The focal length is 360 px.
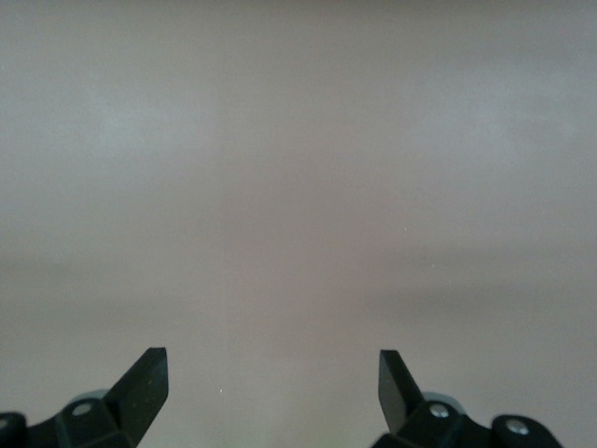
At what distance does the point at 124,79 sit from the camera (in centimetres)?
55.3

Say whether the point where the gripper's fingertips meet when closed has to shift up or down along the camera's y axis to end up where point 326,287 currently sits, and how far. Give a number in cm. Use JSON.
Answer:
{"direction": "down", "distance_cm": 4.4}

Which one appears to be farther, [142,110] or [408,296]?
[408,296]

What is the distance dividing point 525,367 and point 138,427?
0.716m

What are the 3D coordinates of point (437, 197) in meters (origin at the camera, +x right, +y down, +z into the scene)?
(0.225, -0.046, 0.592)

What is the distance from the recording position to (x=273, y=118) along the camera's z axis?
0.567m

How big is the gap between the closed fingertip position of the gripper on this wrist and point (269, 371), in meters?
0.510

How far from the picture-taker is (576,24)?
0.555 meters

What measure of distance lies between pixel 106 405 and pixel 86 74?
1.932 feet

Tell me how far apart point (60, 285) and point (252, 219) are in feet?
1.125

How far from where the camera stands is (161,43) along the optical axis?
1.791 ft

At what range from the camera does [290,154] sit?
1.891 ft

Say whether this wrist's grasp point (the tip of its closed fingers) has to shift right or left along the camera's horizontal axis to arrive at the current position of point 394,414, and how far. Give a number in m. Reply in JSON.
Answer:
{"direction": "right", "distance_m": 0.044}

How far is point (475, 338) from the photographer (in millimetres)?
631

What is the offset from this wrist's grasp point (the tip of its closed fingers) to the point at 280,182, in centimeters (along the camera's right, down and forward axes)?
(-2.2, -12.9, 41.9)

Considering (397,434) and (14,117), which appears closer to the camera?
(397,434)

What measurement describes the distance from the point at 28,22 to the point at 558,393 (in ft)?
3.519

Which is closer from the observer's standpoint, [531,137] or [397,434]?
[397,434]

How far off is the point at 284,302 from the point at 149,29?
480 millimetres

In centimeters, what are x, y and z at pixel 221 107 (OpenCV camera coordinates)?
(-12.4, -18.4, 56.3)

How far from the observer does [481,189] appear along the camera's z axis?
1.940 ft

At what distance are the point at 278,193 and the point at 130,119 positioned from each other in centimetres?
26.0

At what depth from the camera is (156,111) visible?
0.562m

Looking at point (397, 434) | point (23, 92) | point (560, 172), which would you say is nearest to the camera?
point (397, 434)

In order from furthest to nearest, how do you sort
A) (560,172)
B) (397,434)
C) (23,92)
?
(560,172) > (23,92) > (397,434)

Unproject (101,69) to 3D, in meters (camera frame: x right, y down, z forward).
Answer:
(-0.307, -0.240, 0.550)

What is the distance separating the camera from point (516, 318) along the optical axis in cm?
62.7
